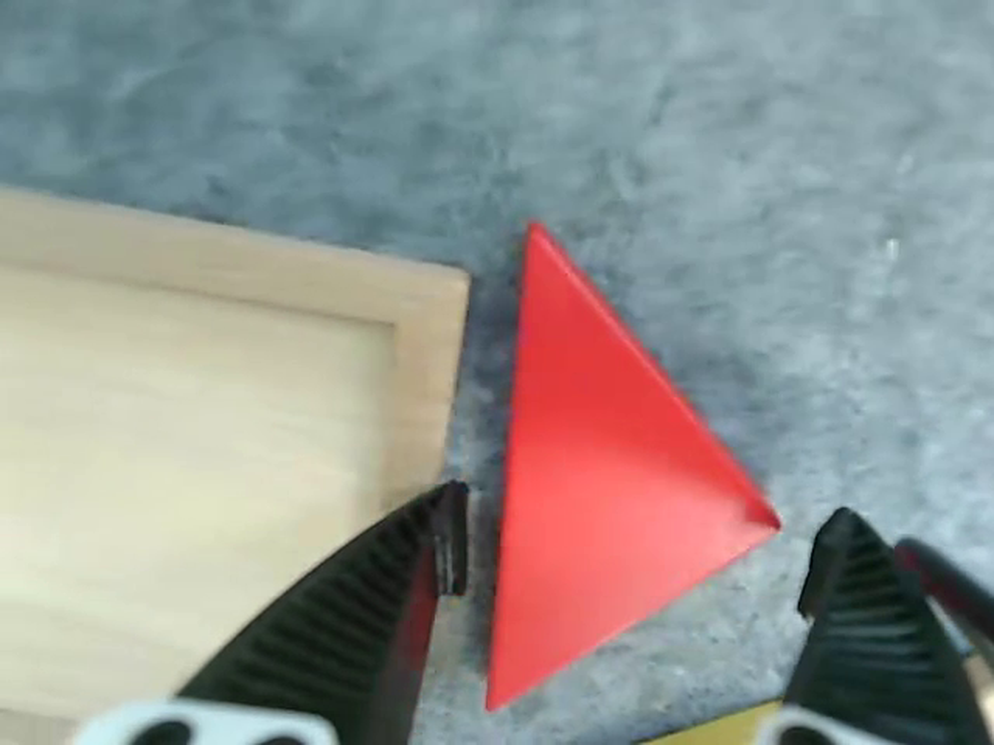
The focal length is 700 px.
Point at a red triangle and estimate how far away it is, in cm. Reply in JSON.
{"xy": [629, 505], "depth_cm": 11.6}
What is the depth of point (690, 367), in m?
0.122
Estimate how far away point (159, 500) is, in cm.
13.2
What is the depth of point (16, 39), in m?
0.107
